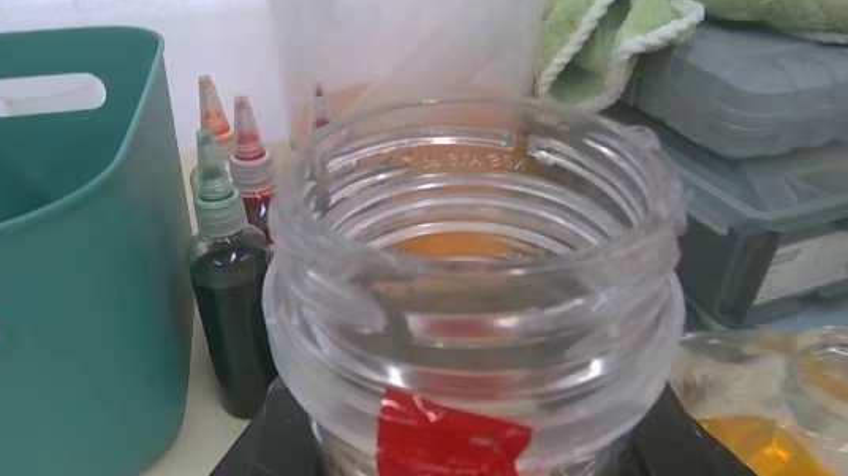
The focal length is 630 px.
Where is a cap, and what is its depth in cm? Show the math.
Pixel: (222, 215)
Edge pixels: (198, 135), (226, 234)
Span in the image = √((226 − 198)² + (234 − 135)²) = 103 px
Real span ≈ 4.2 cm
Depth = focal length × real span ÷ span in the image = 630 × 4.2 ÷ 103 = 25.7 cm
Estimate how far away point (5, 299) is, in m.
0.200
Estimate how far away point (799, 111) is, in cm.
31.6
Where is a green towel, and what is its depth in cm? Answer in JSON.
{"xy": [611, 10], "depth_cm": 34.0}
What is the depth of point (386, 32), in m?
0.324
